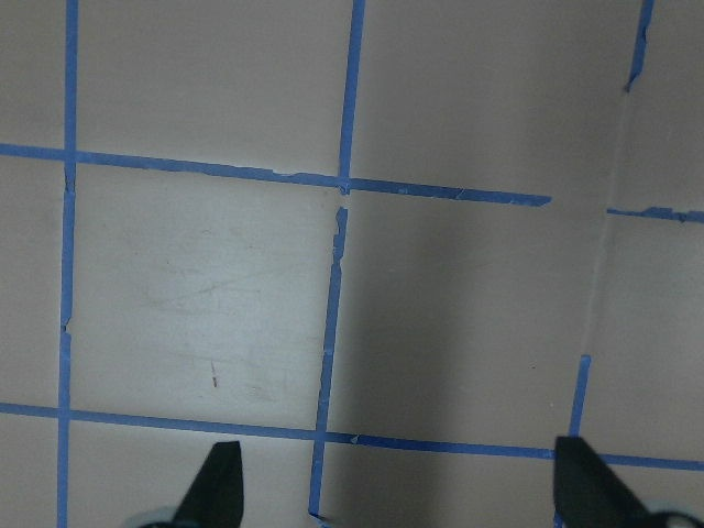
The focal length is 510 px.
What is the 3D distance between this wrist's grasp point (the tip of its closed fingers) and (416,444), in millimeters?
349

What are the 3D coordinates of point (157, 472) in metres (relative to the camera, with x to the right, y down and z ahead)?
(-0.189, 0.198, 0.488)

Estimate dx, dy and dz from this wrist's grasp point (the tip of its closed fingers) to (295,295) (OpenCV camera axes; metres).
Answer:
(-0.067, -0.031, 0.303)

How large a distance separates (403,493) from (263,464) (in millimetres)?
138

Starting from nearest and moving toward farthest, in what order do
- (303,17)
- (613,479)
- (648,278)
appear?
1. (613,479)
2. (303,17)
3. (648,278)

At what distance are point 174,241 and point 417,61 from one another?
0.264 metres

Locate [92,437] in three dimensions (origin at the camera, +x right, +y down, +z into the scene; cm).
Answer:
(-24.8, 16.2, 48.2)

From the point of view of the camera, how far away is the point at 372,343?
0.472 metres

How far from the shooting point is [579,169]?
45.0cm

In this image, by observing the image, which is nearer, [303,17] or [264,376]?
[303,17]

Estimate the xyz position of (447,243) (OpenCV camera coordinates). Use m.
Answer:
(0.083, -0.020, 0.459)

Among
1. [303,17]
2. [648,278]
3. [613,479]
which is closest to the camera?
[613,479]

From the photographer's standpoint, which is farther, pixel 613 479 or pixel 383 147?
pixel 383 147

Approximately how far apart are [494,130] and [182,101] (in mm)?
270

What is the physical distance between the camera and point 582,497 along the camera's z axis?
12.7 centimetres

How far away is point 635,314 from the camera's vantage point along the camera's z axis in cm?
47.2

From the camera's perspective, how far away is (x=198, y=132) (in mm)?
440

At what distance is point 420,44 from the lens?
17.01 inches

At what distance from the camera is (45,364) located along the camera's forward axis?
470 mm

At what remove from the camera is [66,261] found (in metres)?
0.456

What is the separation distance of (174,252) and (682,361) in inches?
18.96

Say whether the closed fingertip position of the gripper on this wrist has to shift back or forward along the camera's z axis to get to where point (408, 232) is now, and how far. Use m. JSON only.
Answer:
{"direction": "forward", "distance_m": 0.296}

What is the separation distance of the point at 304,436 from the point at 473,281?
0.216 meters

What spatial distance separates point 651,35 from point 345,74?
263 mm

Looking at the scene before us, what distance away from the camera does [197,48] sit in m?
0.430

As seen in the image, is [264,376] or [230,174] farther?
[264,376]

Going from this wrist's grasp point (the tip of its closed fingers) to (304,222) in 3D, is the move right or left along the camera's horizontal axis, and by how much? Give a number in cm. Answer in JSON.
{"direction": "left", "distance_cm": 5.8}
